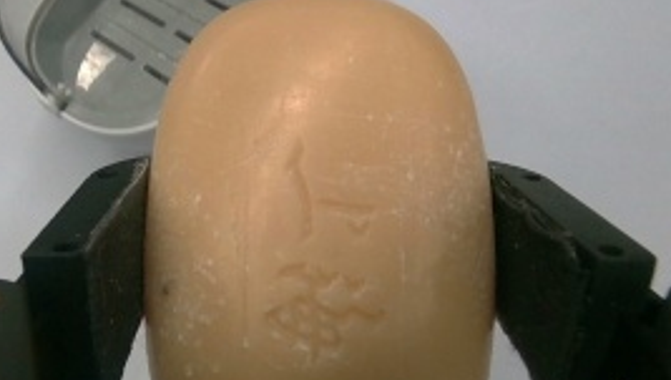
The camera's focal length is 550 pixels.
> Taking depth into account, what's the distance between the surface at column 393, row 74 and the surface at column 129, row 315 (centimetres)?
approximately 5.8 centimetres
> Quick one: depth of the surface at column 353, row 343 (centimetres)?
approximately 7.7 centimetres
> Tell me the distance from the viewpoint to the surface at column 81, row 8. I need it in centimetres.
approximately 19.6 centimetres
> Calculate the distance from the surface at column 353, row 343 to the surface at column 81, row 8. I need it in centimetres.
approximately 17.7 centimetres
